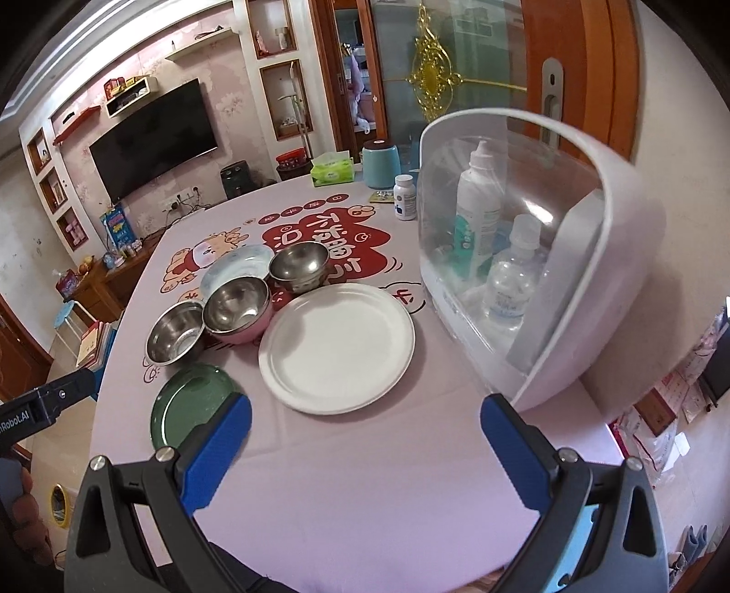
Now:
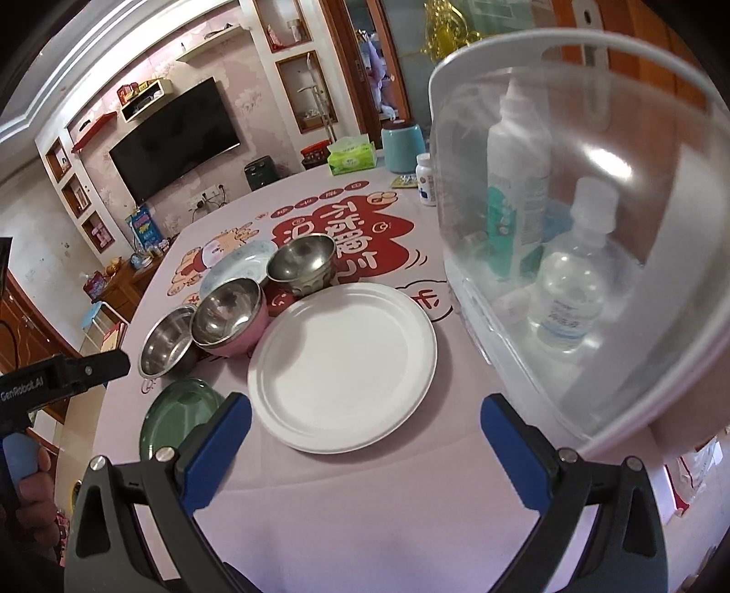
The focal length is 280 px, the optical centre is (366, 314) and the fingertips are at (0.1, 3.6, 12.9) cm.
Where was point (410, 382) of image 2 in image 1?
[396, 358]
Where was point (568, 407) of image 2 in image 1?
[512, 359]
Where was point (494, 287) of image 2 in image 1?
[458, 285]
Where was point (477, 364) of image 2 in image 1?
[446, 341]
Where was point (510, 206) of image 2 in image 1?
[471, 230]
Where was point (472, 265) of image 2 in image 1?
[442, 269]
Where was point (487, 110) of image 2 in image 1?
[457, 160]
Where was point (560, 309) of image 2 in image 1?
[503, 298]
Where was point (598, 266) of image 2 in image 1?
[528, 270]
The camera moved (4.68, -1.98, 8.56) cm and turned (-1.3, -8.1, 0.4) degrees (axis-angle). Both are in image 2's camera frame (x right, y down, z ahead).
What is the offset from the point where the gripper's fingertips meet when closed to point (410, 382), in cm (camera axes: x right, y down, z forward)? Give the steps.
Same point in image 1: (396, 358)
Lens distortion: small
Without the rotation = (396, 358) rotated by (1.3, 8.1, -0.4) degrees = (437, 352)
Shift in y = 352 − 382 = -30 px
Pixels from centre = 352 − 314 = 38 px
Depth = (focal length × move down − pixels from centre × move ahead) ÷ shift = (280 × (-1.98) − 38 × 8.56) ÷ (-30) = (-554.4 − 325.28) ÷ (-30) = -879.68 ÷ (-30) = 29.3 cm
Right of the camera ≈ 4.8 cm
Down from the camera ≈ 7.4 cm
Offset = (right, down, depth) − fingertips = (4.8, 7.4, 29.3) − (0.1, 3.6, 12.9) = (4.7, 3.8, 16.4) cm
Would the fingertips close on that exact spot? no
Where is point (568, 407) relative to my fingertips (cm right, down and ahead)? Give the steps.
Same point in image 1: (512, 359)
Lens distortion: too large to triangulate
Estimated depth ≈ 12.4 cm
Right of the camera ≈ 11.7 cm
Down from the camera ≈ 5.4 cm
Offset = (right, down, depth) − fingertips = (11.7, 5.4, 12.4) − (0.1, 3.6, 12.9) = (11.6, 1.8, -0.5) cm
Would the fingertips close on that exact spot? no
